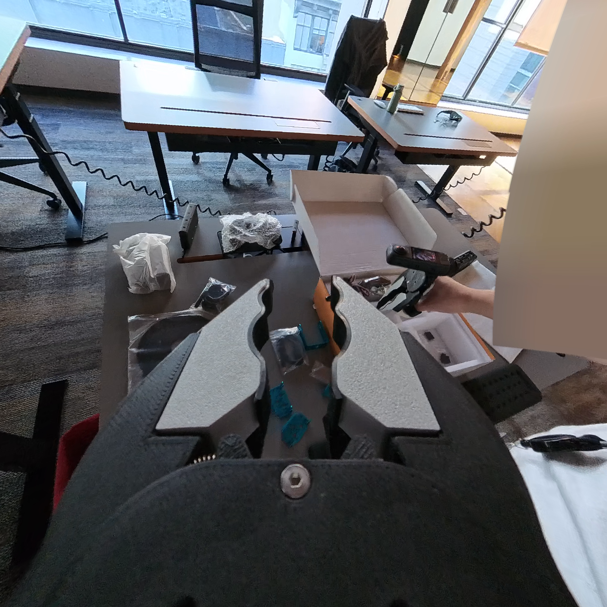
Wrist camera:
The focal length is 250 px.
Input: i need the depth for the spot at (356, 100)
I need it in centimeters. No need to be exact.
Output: about 191 centimeters
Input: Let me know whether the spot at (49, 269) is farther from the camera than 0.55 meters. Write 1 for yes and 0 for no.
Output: 1
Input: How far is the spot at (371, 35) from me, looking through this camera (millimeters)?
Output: about 2283 millimeters
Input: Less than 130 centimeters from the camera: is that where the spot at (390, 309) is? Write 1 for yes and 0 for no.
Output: 1
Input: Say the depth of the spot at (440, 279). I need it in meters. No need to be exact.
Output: about 0.50 meters
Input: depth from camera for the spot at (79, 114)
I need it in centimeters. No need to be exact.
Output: about 221 centimeters
